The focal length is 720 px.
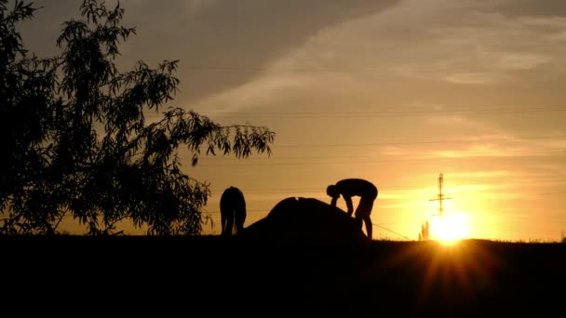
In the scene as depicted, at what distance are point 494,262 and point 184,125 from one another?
10302mm

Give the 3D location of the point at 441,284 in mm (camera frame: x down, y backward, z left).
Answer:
(2825, -16328, -3581)

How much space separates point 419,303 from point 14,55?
534 inches

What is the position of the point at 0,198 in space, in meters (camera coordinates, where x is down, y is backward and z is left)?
(1.15, -21.09, 8.23)

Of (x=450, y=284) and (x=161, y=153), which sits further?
(x=161, y=153)

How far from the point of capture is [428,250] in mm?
20000

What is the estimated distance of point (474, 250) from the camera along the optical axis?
20.2m

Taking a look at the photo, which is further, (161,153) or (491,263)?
(161,153)

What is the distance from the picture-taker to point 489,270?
17.7 metres

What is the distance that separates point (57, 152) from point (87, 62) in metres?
3.60

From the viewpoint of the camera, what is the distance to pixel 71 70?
2381cm

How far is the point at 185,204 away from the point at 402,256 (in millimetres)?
7449

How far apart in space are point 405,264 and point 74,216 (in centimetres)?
1035

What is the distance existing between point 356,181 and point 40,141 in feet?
31.7

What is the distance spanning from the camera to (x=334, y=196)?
2308 cm

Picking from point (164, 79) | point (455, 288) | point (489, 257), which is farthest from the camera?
point (164, 79)

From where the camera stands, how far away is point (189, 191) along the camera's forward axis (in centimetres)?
2292

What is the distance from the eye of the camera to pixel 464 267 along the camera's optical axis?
17.9 m

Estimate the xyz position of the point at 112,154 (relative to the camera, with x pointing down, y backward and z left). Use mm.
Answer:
(-131, -22594, 5333)

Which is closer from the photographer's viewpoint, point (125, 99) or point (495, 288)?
point (495, 288)

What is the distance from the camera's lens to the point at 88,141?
895 inches

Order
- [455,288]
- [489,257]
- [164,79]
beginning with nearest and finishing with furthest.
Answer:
[455,288] → [489,257] → [164,79]

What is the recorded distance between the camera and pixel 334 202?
77.0 ft
